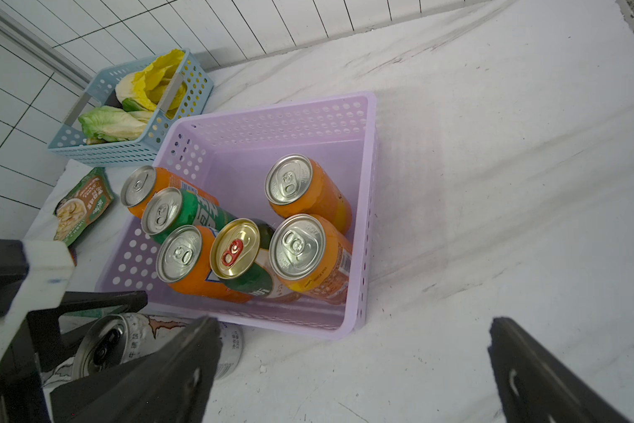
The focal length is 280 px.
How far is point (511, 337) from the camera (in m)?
0.08
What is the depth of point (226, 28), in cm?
58.6
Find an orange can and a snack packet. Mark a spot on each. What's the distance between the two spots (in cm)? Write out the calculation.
Orange can: pixel (310, 249), depth: about 24.1 cm
Snack packet: pixel (82, 206), depth: about 54.7 cm
Offset across the image: about 49.2 cm
Depth offset = 54.7 - 24.1 = 30.6 cm
Total distance = sqrt(offset across the image^2 + depth offset^2) = sqrt(49.2^2 + 30.6^2) = 57.9 cm
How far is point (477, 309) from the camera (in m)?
0.28
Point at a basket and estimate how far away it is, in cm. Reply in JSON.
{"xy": [221, 150], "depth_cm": 49.8}
